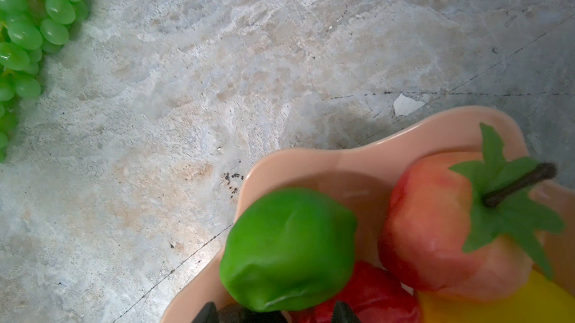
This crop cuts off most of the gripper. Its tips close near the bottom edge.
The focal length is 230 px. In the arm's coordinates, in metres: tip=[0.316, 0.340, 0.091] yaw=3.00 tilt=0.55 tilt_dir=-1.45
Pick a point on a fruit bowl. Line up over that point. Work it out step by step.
Fruit bowl: at (346, 165)
Spot straight below the gripper: (272, 311)
Offset right in the image ~ 0.035 m
Offset up in the image ~ 0.061 m
Image right, in the arm's axes = (cos(yaw), sin(yaw)) = (cos(3.00), sin(3.00)) = (-0.990, 0.141)
Image up, in the arm's axes = (-sin(yaw), cos(yaw)) = (-0.141, -0.990)
Move = offset right * image right + offset up * image up = 0.035 * (-0.990, 0.141) + 0.061 * (-0.141, -0.990) = (-0.043, -0.055) m
New position = tip + move = (0.316, 0.340) + (-0.043, -0.055) = (0.273, 0.285) m
Length of the move = sqrt((-0.043)**2 + (-0.055)**2) = 0.070 m
Lined up to begin with (within 0.02 m)? 0.070 >= 0.02, so no
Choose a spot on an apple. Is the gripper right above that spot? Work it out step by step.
Apple: at (434, 229)
Spot straight below the gripper: (272, 311)
Offset right in the image ~ 0.061 m
Offset up in the image ~ 0.033 m
Image right, in the arm's axes = (cos(yaw), sin(yaw)) = (cos(3.00), sin(3.00)) = (-0.990, 0.141)
Image up, in the arm's axes = (-sin(yaw), cos(yaw)) = (-0.141, -0.990)
Move = offset right * image right + offset up * image up = 0.061 * (-0.990, 0.141) + 0.033 * (-0.141, -0.990) = (-0.065, -0.024) m
New position = tip + move = (0.316, 0.340) + (-0.065, -0.024) = (0.251, 0.316) m
Length of the move = sqrt((-0.065)**2 + (-0.024)**2) = 0.069 m
Lined up (within 0.02 m)? 0.069 >= 0.02, so no
